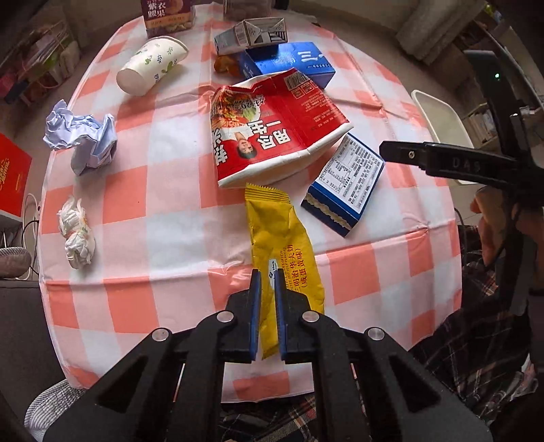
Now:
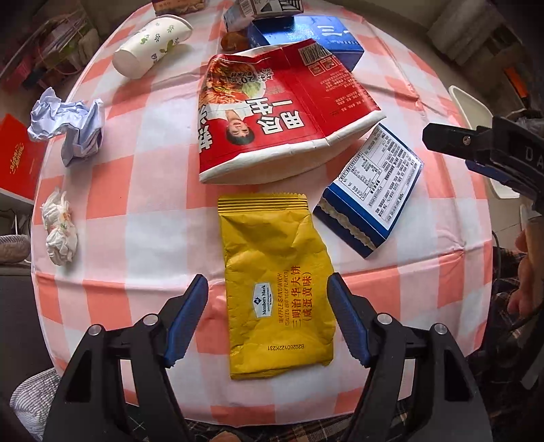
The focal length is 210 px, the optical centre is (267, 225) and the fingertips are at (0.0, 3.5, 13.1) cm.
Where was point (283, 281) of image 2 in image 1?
[284, 257]
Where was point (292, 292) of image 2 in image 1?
[291, 266]
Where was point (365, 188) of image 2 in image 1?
[339, 183]
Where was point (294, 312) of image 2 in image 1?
[295, 282]
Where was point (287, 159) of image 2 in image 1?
[280, 167]
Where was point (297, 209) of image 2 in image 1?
[285, 202]
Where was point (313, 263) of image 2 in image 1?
[301, 241]
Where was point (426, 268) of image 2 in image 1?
[396, 243]
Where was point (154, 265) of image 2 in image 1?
[175, 256]
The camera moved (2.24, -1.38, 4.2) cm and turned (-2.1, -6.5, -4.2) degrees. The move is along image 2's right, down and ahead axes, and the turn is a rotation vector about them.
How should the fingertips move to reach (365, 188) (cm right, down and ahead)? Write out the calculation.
Match in image 1: (339, 183)
Lens distortion: small
With the camera's turn undone = (339, 183) rotated by (2.1, 6.5, 4.2) degrees = (371, 179)
Shift in y = 179 - 188 = -9 px, too small to triangulate
Depth: about 13.7 cm
Right of the camera: about 7.0 cm
Down from the camera: about -2.7 cm
From the fingertips = (right, down, depth) - fingertips = (7.0, -2.7, 13.7) - (0.0, 3.5, 13.1) = (7.0, -6.2, 0.6) cm
Would the fingertips close on that exact spot? no
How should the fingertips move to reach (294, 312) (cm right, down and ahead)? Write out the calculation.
Match in image 1: (295, 282)
Lens distortion: too large to triangulate
Depth: about 12.5 cm
Right of the camera: about 1.7 cm
Down from the camera: about 5.6 cm
From the fingertips = (right, down, depth) - fingertips = (1.7, 5.6, 12.5) - (0.0, 3.5, 13.1) = (1.7, 2.1, -0.6) cm
Would the fingertips close on that exact spot? no
